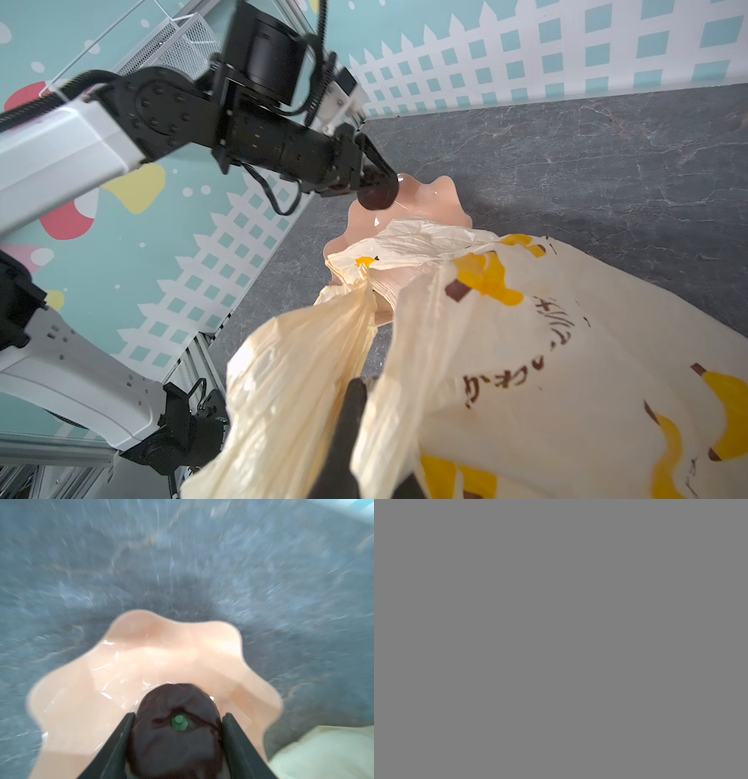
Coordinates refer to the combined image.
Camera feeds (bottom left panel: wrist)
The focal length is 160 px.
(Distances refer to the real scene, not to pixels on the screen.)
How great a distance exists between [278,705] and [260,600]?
0.14 metres

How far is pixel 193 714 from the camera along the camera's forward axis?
0.08m

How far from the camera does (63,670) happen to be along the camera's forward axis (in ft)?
0.43

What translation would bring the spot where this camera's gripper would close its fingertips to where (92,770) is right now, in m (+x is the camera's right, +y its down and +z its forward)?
(-0.028, -0.003, -0.039)

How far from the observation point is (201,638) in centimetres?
17.3

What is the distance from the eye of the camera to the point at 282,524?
0.25 metres

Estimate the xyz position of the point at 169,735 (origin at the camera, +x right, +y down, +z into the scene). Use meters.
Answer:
(-0.008, 0.040, 0.070)

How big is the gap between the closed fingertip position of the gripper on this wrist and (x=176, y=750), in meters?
0.03

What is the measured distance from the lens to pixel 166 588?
0.21 meters

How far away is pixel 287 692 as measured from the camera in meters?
0.27

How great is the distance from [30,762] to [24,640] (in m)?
0.14

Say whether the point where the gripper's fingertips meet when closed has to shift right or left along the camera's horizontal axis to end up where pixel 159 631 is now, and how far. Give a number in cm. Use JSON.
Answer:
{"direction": "left", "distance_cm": 2.2}

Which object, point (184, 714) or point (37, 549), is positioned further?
point (37, 549)

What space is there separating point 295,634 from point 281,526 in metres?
0.16

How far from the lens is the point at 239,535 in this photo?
0.23 meters

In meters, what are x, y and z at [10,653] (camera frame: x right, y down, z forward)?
(-0.203, 0.015, 0.169)

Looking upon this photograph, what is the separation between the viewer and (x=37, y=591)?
0.568 ft

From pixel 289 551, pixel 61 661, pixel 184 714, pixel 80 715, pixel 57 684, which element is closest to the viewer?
pixel 184 714

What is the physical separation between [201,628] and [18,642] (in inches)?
8.29

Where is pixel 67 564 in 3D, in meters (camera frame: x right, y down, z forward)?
(-0.145, -0.085, 0.179)

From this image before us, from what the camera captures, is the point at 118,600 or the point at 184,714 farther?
the point at 118,600

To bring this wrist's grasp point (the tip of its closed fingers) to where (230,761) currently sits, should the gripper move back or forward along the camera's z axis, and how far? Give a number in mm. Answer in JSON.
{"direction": "back", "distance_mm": 17}

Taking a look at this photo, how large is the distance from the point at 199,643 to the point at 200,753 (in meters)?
0.12

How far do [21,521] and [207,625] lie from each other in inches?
9.41

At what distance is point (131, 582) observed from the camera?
198 millimetres

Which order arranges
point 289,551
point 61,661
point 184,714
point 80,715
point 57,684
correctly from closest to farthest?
1. point 184,714
2. point 57,684
3. point 80,715
4. point 61,661
5. point 289,551

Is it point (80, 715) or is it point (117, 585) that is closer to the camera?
point (80, 715)
